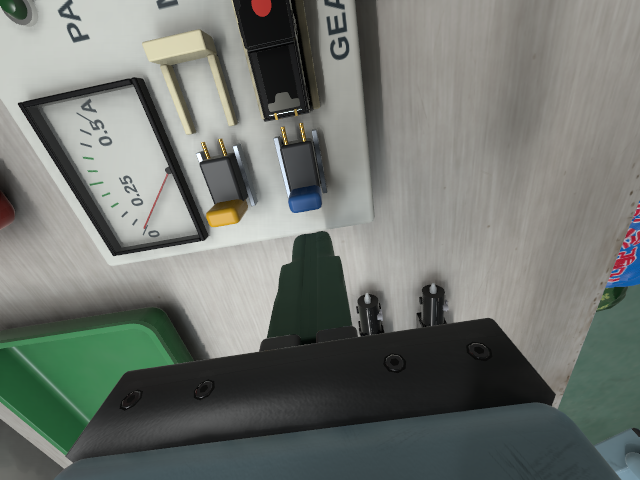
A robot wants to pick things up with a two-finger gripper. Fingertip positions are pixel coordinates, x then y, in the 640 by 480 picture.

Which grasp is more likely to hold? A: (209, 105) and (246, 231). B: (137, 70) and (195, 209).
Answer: A

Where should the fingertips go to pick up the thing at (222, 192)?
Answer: [[194, 182], [259, 170]]

